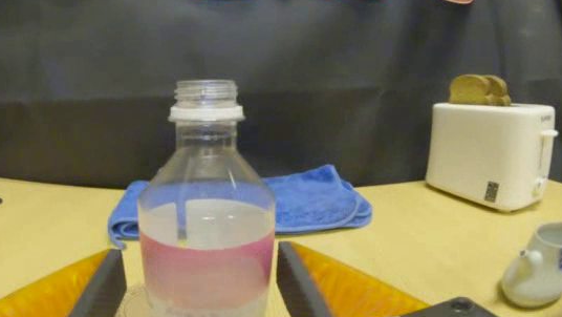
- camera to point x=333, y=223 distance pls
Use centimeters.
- 43.1 centimeters
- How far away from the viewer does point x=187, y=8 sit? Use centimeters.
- 51.2 centimeters
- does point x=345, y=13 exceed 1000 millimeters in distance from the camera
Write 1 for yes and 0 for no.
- 0
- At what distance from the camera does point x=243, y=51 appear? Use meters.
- 0.548 meters
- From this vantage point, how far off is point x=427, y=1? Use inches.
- 22.9 inches
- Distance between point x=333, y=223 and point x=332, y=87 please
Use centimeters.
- 28.2 centimeters
